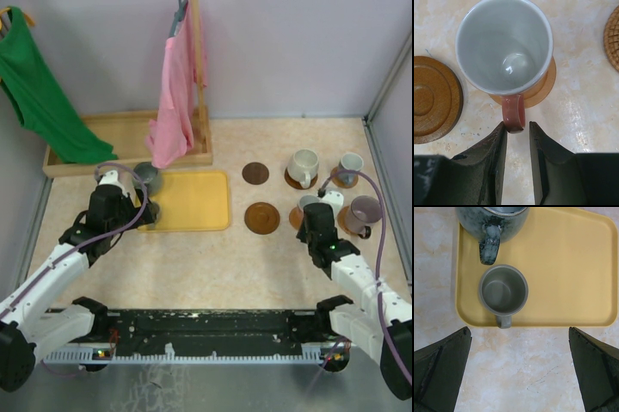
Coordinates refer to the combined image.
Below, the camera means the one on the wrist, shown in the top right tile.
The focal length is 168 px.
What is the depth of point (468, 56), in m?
0.122
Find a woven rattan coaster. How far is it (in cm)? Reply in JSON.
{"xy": [615, 38], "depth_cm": 19.1}
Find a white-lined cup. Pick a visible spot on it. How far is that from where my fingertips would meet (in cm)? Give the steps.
Where the fingertips would meet: at (519, 126), depth ≈ 14.9 cm
White-lined cup: at (504, 47), depth ≈ 16.3 cm
Ahead = object depth - fingertip depth = 16.3 - 14.9 = 1.4 cm
Right of the fingertips ≈ -1.5 cm
Down from the fingertips ≈ -7.6 cm
Straight-line distance = √(ahead² + right² + down²) = √(1.4² + (-1.5)² + (-7.6)²) = 7.9 cm
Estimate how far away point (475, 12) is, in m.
0.111
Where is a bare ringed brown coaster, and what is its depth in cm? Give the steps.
Location: (418, 100)
Edge pixels: (424, 56), (424, 142)
Size in the image = 142 - 56 = 86 px
Actual size ≈ 10.6 cm
Depth = focal length × actual size / size in the image = 168 × 10.6 / 86 = 20.7 cm
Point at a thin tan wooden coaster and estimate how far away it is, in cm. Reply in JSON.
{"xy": [542, 87], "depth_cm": 19.6}
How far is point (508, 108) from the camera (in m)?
0.113
